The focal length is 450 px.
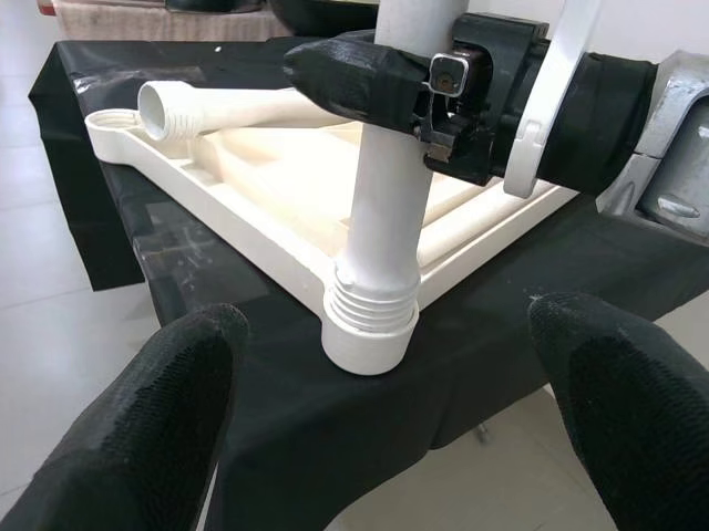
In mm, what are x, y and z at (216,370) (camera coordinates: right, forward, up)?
(-26, 80, -19)

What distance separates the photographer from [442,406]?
30.4 cm

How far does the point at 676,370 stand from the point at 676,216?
100 mm

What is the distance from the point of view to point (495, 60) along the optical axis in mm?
155

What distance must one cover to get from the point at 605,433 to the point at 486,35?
0.441 feet

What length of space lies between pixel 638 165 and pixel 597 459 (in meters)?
0.11

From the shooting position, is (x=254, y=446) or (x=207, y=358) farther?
(x=254, y=446)

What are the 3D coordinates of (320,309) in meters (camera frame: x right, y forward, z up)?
(-0.027, 0.283, -0.028)

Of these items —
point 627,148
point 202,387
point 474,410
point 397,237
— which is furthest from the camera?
point 474,410

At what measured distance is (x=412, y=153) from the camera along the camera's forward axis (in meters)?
0.19

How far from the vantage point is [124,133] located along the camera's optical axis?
0.40 m

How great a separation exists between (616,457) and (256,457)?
18.8 cm

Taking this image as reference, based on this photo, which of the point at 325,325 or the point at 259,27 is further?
the point at 259,27

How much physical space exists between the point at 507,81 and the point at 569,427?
0.12 m

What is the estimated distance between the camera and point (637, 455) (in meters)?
0.07

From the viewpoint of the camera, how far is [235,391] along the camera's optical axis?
8.9cm

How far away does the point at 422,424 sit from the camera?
0.985 feet

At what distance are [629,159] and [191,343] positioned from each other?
146 mm

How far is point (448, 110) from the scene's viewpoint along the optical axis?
163 mm

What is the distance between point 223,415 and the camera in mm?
82

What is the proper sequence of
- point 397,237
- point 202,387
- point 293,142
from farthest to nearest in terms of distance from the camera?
point 293,142 → point 397,237 → point 202,387

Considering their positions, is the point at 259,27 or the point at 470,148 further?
the point at 259,27

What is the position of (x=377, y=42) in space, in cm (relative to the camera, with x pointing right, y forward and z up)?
(0.5, 17.6, 8.7)
